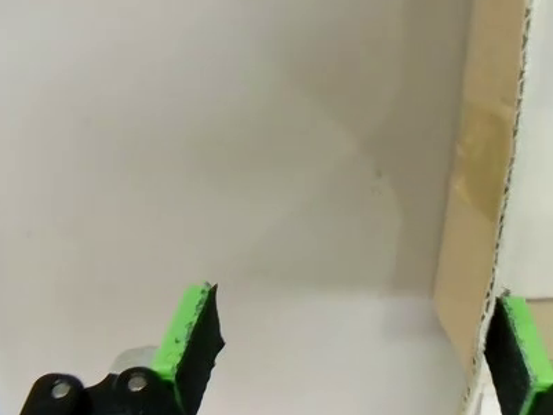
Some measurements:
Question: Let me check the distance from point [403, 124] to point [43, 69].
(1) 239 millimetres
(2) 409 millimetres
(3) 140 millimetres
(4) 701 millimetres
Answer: 1

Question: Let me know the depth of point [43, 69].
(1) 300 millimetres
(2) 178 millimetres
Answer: 1

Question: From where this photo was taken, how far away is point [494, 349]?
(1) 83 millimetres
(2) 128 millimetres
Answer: 2

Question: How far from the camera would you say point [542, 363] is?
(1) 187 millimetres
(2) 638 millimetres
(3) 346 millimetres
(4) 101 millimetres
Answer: 4

